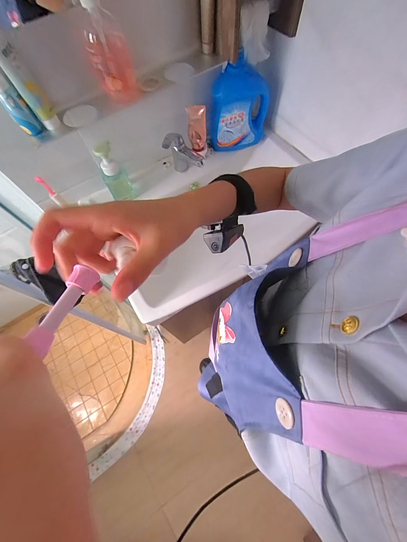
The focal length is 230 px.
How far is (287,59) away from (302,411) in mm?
874

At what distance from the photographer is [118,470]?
46.04 inches

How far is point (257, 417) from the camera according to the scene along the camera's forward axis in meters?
0.256

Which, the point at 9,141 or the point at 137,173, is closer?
the point at 9,141

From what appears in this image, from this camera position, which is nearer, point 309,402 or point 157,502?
point 309,402

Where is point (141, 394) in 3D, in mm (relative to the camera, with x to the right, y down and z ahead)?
(-370, 733, 1353)

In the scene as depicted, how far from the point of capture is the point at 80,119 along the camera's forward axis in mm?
558

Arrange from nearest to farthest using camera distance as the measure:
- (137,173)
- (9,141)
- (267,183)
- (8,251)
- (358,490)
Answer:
(358,490) → (267,183) → (9,141) → (8,251) → (137,173)

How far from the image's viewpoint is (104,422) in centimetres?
129.7

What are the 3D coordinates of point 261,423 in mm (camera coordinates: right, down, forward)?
(64, 168, 250)

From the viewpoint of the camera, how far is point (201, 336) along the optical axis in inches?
56.08

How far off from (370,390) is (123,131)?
30.03 inches

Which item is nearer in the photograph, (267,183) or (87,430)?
(267,183)

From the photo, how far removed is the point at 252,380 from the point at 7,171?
75.2cm

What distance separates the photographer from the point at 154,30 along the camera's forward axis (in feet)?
2.038

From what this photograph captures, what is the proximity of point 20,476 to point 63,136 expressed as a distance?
2.063ft

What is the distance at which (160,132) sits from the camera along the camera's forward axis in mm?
696

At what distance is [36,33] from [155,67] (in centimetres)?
25.8

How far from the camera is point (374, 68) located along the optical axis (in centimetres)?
64.7

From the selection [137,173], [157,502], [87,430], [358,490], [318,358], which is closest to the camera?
[358,490]

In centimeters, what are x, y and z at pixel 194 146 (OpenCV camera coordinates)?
(-3.1, -42.4, 77.2)

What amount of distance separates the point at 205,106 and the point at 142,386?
1.424 metres

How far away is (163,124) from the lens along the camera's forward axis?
67.2cm
